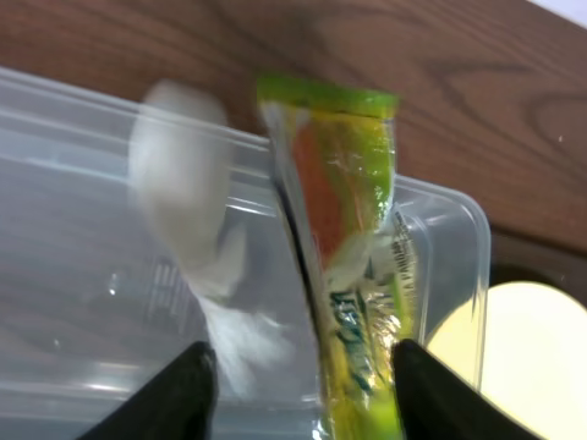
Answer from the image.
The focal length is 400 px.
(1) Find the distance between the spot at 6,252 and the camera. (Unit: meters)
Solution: approx. 0.208 meters
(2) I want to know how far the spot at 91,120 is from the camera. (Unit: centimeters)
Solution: approx. 23.0 centimeters
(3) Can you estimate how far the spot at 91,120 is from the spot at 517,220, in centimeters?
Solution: approx. 30.8 centimeters
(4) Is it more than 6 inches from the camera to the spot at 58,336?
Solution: yes
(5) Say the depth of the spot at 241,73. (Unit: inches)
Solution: approx. 10.3 inches
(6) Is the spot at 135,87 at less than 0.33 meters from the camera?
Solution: yes
